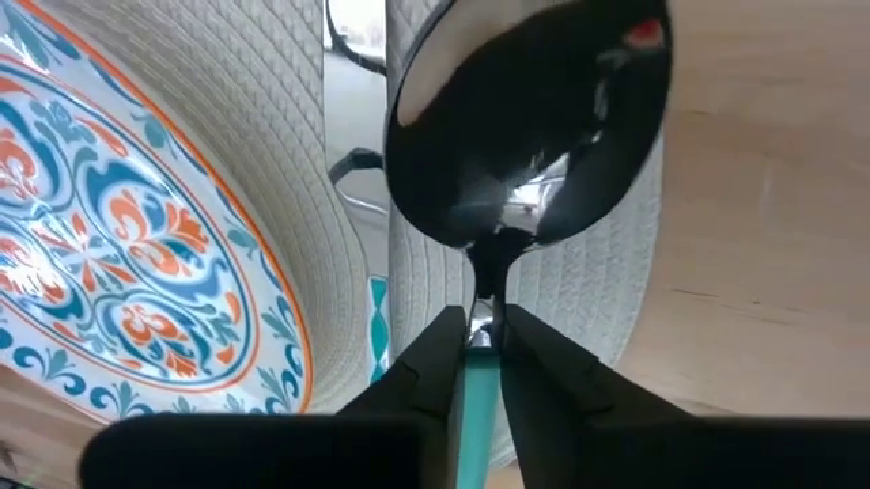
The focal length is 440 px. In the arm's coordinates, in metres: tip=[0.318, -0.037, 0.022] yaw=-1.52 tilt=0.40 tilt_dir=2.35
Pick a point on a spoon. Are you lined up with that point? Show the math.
Spoon: at (526, 103)
Where the gripper would land: (496, 272)
Error right in the picture ≈ 0.005 m
Error up in the picture ≈ 0.054 m
Picture right, in the arm's axes = (cos(yaw), sin(yaw)) = (cos(-1.52), sin(-1.52)) = (0.051, -0.999)
Picture up, in the arm's axes = (-sin(yaw), cos(yaw)) = (0.999, 0.051)
Move = error right · picture right + error up · picture up = 0.005 · (0.051, -0.999) + 0.054 · (0.999, 0.051) = (0.054, -0.002) m
Goal = tip + move = (0.318, -0.037) + (0.054, -0.002) = (0.372, -0.039) m
Distance to move = √(0.054² + (-0.002)²) = 0.054 m
Lined up (within 0.02 m)? 0.054 ≥ 0.02, so no
